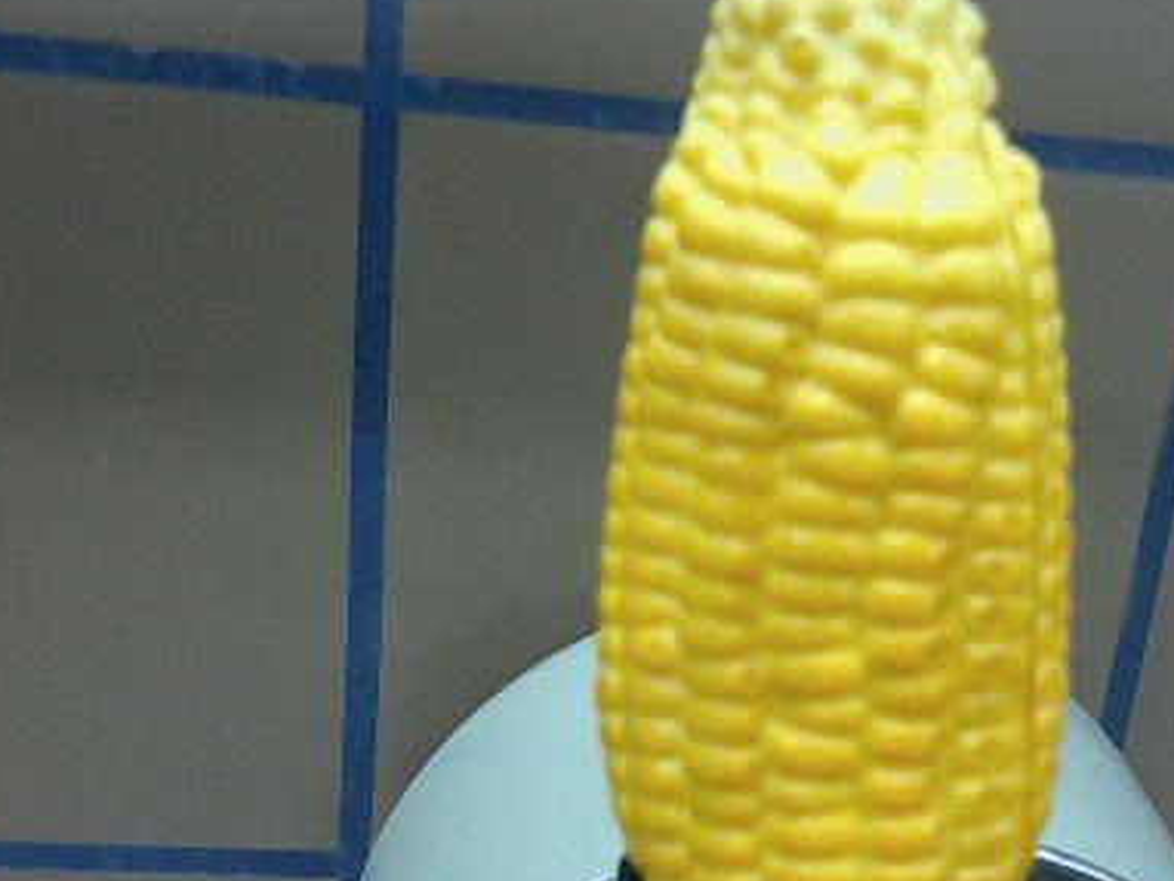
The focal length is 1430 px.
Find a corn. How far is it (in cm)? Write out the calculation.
Position in the image: (833, 605)
Endpoints: (611, 465), (1067, 465)
Span in the image = 1067 - 611 = 456 px
Real span ~ 4.2 cm
Depth = focal length * real span / span in the image = 1430 * 4.2 / 456 = 13.2 cm
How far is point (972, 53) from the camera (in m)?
0.125
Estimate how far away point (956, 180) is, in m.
0.120
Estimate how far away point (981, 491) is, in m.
0.124
